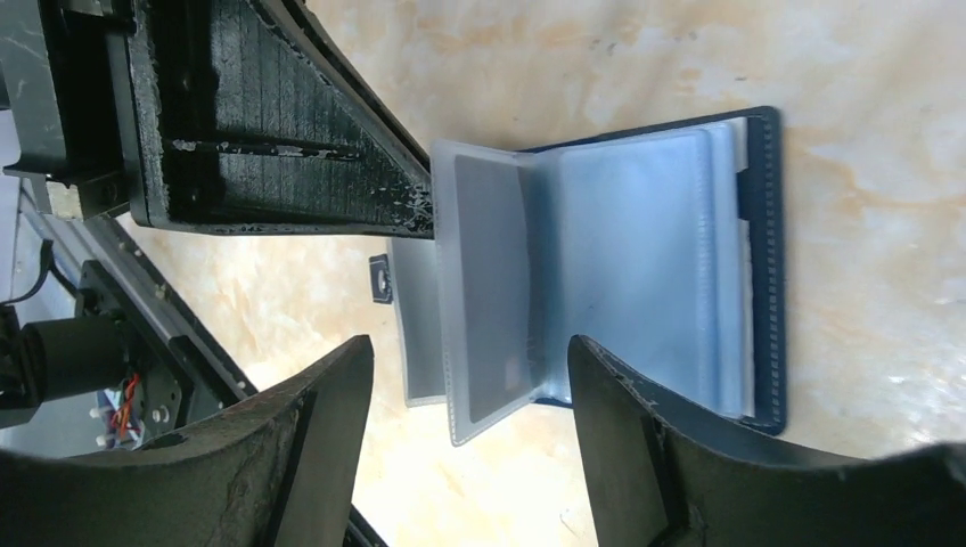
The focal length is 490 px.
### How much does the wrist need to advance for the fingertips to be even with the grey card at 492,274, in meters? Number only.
0.029

